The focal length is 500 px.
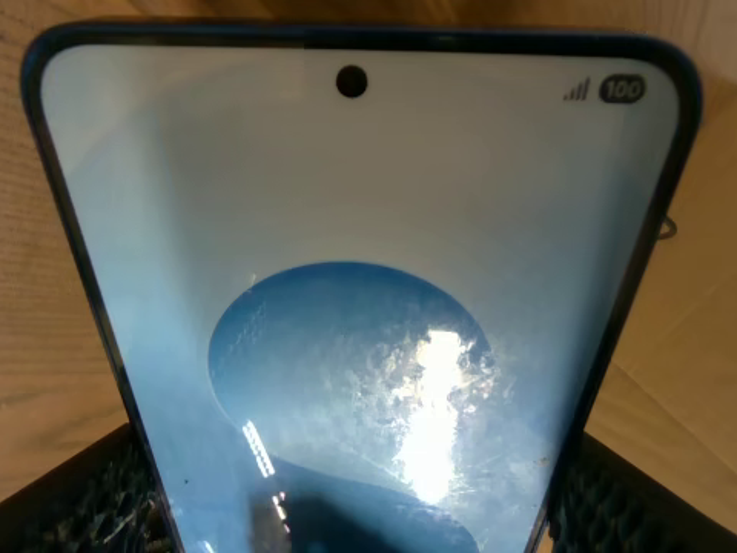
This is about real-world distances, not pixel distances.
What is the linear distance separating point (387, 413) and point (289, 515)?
3.0 cm

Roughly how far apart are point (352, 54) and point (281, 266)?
3.0 centimetres

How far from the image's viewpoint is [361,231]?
68mm

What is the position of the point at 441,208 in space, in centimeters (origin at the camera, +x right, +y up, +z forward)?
(1.0, 0.9, 6.7)

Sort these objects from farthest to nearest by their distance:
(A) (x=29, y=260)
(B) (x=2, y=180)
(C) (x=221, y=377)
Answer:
(A) (x=29, y=260)
(B) (x=2, y=180)
(C) (x=221, y=377)

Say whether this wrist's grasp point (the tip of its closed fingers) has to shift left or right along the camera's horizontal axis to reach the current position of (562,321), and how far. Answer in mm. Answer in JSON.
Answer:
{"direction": "right", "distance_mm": 31}

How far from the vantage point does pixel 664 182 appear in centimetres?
6.3

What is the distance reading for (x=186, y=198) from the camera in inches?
2.62

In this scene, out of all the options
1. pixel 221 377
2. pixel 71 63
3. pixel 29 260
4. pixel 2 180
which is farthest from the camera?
pixel 29 260

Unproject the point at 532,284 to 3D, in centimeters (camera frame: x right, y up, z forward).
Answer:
(2.3, -0.1, 7.1)

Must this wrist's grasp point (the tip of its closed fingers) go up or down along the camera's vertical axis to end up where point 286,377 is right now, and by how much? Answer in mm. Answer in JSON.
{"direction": "up", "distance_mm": 18}

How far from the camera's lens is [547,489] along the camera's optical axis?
3.45 inches

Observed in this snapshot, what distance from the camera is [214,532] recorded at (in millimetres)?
94

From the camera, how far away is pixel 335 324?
0.075 meters

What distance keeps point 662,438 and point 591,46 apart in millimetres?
786

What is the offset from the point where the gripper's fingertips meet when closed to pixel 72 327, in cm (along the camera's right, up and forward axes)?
(-13.7, 0.9, 13.6)

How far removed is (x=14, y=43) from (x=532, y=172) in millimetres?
155

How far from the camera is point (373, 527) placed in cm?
9.4

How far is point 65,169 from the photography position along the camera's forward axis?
6.5 cm

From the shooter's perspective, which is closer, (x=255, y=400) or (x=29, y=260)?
(x=255, y=400)

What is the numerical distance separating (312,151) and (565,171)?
1.26 inches

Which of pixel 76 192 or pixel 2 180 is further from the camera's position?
pixel 2 180

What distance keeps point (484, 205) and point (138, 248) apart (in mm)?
48

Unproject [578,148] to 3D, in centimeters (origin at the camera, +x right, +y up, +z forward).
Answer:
(2.6, 1.6, 6.2)

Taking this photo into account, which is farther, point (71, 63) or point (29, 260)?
point (29, 260)

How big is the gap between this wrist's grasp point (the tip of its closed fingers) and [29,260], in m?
0.168

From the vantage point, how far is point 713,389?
2.212ft
